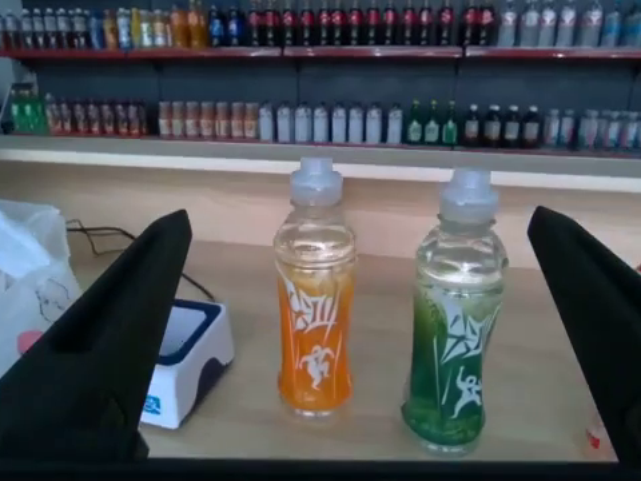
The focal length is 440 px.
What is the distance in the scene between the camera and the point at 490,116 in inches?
82.81

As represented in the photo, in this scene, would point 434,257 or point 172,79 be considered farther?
point 172,79

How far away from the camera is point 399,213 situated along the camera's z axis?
69.6 cm

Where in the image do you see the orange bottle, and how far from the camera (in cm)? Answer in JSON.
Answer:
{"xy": [314, 307], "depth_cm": 33.7}

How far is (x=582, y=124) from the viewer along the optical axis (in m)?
1.920

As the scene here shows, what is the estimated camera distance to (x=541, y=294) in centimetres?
60.2

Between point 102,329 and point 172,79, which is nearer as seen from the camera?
point 102,329

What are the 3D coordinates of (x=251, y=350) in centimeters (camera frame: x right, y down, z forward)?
(-7.6, 12.3, 49.1)

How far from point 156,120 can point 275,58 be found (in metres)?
0.812

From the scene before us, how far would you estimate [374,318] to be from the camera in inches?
21.76

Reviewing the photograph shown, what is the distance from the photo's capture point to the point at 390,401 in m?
0.417

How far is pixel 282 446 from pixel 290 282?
0.478 feet

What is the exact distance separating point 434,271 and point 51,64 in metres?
3.043

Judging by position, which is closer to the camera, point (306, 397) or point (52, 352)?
point (52, 352)

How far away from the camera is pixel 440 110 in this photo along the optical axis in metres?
2.206

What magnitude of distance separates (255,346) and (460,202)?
0.309 metres

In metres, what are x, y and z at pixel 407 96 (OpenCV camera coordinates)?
(0.448, -0.734, 2.246)

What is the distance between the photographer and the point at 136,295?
89 millimetres
